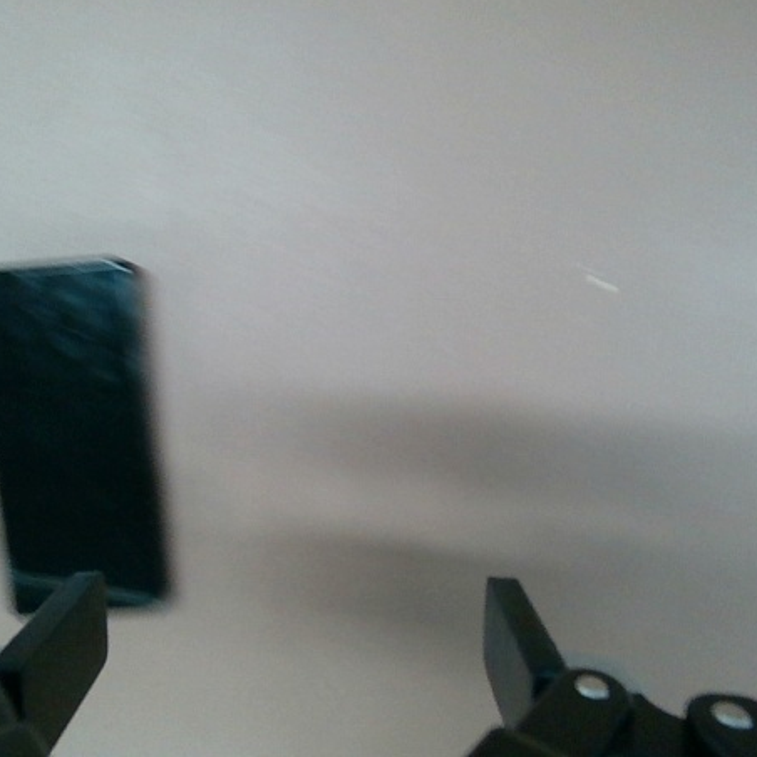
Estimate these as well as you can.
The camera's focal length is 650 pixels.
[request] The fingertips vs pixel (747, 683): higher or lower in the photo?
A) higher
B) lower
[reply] A
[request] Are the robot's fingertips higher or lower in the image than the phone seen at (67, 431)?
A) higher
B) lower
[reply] B
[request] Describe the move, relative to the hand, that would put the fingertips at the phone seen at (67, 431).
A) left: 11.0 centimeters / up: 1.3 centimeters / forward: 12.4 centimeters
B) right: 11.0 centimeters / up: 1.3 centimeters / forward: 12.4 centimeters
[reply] A
